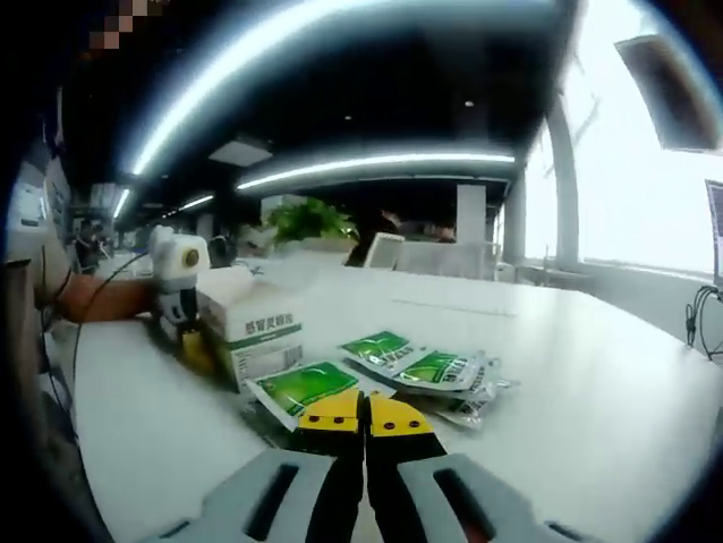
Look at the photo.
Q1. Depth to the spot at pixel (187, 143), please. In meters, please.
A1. 2.682 m.

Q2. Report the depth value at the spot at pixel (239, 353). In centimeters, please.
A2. 15.9 cm.

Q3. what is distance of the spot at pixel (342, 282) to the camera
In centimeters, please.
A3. 77.6 cm.

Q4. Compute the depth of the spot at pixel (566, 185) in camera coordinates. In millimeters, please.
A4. 1705 mm.

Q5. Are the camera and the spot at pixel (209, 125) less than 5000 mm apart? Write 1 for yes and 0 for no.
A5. 1

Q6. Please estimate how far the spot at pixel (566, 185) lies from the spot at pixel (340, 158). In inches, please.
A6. 135.1 in.

